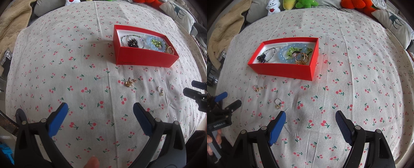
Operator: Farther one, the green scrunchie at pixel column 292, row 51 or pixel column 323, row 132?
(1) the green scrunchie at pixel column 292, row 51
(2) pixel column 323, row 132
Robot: (1) the green scrunchie at pixel column 292, row 51
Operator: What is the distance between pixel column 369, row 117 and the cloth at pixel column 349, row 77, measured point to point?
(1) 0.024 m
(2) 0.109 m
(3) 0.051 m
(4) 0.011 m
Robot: (2) 0.109 m
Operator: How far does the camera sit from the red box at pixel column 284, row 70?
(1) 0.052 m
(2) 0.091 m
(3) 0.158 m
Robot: (3) 0.158 m
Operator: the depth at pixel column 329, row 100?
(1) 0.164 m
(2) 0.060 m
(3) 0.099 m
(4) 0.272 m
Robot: (1) 0.164 m
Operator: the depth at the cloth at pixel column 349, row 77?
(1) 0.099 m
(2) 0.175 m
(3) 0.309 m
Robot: (2) 0.175 m
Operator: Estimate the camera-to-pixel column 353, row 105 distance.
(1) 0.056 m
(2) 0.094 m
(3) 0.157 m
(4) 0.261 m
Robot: (3) 0.157 m
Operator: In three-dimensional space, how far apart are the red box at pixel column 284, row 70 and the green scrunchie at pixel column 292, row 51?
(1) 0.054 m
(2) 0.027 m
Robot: (1) 0.054 m
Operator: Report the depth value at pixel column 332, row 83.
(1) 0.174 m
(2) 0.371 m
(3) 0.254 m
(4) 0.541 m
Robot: (1) 0.174 m
